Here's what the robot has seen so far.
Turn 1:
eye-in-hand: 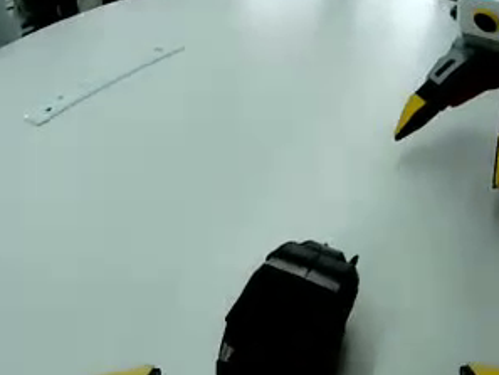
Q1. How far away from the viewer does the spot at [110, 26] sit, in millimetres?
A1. 768mm or so.

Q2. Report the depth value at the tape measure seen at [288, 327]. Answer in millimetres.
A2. Roughly 131mm from the viewpoint.

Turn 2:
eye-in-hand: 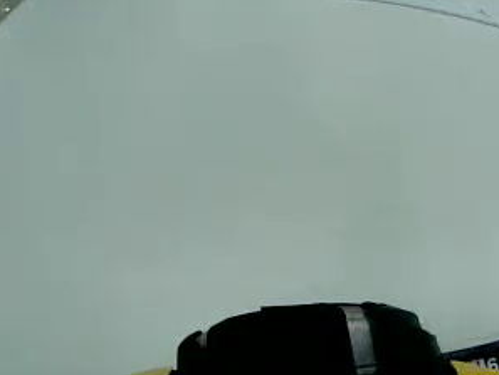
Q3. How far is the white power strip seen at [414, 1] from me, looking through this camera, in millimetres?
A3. 395mm or so.

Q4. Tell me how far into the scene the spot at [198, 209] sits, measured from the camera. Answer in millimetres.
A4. It's about 199mm away.

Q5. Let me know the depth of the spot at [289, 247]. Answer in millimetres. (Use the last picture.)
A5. I'd say 183mm.

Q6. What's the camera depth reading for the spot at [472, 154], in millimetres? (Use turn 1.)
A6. Close to 349mm.

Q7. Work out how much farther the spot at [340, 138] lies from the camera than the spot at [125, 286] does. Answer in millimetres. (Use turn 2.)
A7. My estimate is 59mm.

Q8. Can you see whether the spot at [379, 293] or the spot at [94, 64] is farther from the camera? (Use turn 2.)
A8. The spot at [94, 64] lies farther out.

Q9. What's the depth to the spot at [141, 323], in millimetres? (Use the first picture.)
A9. Around 212mm.

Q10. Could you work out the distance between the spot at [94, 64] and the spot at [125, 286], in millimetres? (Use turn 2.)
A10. I'd say 211mm.

